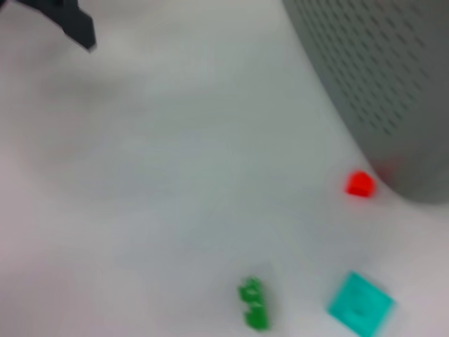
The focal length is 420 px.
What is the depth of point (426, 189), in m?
0.289
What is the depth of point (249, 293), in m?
0.293
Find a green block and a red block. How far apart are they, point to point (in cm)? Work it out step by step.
Green block: at (252, 312), depth ≈ 28.9 cm
Red block: at (359, 184), depth ≈ 30.9 cm
Offset in the image plane ≈ 11.6 cm
Depth offset = 30.9 - 28.9 = 2.0 cm
Total distance = √(offset in the image plane² + depth offset²) = √(11.6² + 2.0²) = 11.8 cm
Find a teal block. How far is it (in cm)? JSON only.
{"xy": [359, 304], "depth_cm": 28.7}
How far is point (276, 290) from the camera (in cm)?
29.7
